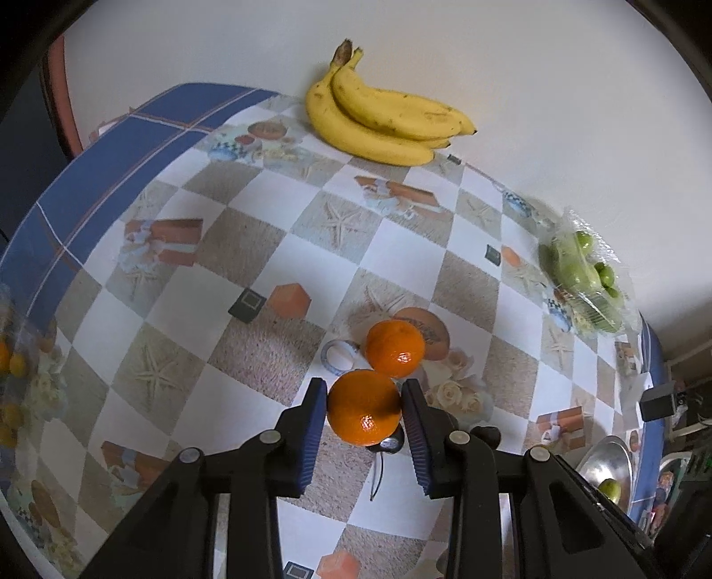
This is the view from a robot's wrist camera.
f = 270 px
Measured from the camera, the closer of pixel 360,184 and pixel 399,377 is pixel 399,377.
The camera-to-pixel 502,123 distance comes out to 268 mm.
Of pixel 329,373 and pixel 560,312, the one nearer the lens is pixel 329,373.
